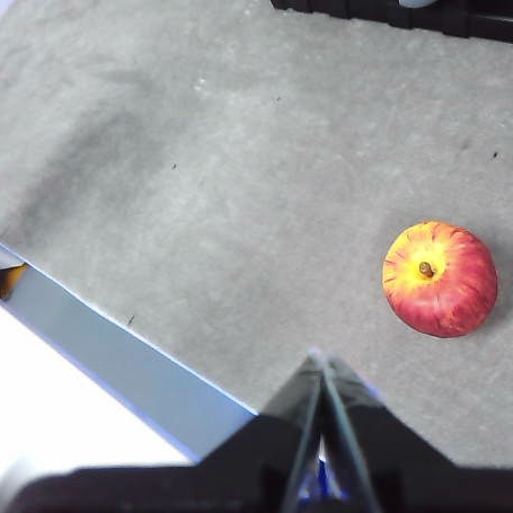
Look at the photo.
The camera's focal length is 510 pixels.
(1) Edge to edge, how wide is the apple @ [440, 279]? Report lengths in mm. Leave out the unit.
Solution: 68
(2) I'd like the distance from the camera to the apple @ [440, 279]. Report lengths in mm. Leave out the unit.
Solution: 300
